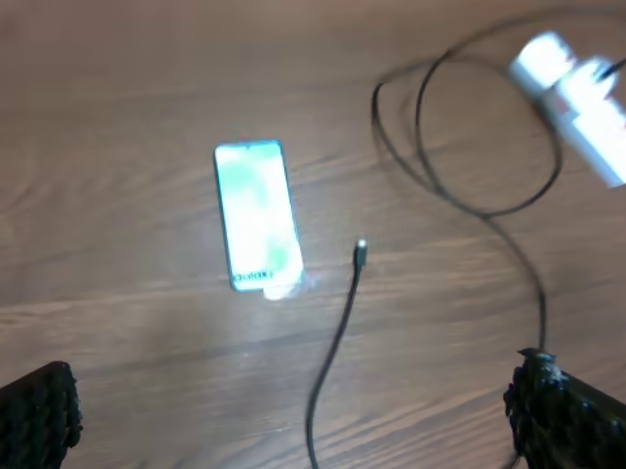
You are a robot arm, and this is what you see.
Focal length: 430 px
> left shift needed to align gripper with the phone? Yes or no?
Yes
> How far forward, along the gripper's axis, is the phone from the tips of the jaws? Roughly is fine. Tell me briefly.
Roughly 14in.
